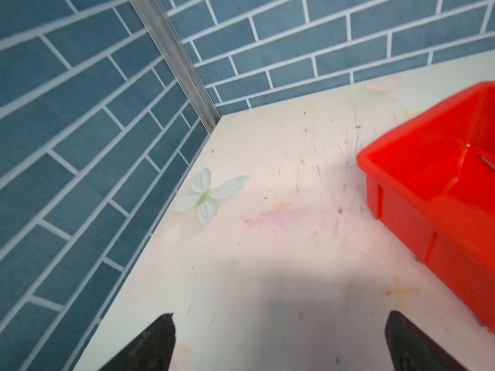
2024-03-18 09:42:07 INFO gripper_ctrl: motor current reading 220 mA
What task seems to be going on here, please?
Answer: Unclear; perhaps reaching toward the container
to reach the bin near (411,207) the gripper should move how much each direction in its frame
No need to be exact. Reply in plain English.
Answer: 8 centimeters to the right, 2 centimeters up and 5 centimeters forward to reach the bin near (411,207).
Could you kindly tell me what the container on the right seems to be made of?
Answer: It seems to be made of plastic.
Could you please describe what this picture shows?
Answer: A pale, stained tabletop with a faded flower design sits against blue brick-patterned walls, with a red container on the right and two dark gripper tips at the bottom edge.
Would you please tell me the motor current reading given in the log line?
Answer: 220 mA
